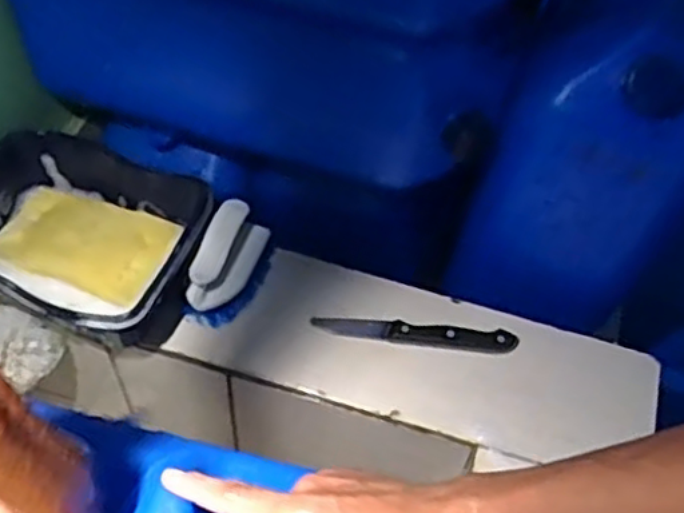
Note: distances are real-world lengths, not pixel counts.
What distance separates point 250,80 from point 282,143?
0.227 feet

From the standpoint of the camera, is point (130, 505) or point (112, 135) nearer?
point (130, 505)

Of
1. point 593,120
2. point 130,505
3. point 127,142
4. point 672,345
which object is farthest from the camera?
point 672,345

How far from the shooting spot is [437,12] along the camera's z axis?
0.56 m

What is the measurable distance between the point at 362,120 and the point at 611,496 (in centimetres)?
36.7

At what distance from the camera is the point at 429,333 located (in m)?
0.71

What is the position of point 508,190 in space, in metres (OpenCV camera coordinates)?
(0.140, -0.056, 0.675)

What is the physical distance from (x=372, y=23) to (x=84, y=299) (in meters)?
0.34

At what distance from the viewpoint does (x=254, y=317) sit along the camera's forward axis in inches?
28.38

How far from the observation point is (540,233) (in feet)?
2.30

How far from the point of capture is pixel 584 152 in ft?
2.04

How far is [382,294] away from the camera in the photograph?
2.420ft

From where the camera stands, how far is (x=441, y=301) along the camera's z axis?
0.74 m

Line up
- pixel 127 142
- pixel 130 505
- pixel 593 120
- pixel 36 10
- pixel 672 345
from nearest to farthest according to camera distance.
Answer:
pixel 130 505, pixel 593 120, pixel 36 10, pixel 127 142, pixel 672 345

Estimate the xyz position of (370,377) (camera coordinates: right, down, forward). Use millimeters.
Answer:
(25, 104, 693)

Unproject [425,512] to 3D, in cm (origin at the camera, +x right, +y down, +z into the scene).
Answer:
(4.4, 13.5, 42.4)

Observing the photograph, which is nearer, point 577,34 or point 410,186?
point 577,34

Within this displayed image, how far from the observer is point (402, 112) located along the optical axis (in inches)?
25.65

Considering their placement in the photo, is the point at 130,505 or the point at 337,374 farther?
the point at 337,374

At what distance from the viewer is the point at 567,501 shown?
421 millimetres

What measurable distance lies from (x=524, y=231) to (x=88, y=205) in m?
0.40

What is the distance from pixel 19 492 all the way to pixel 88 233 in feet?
1.31

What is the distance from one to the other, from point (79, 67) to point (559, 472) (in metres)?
0.53
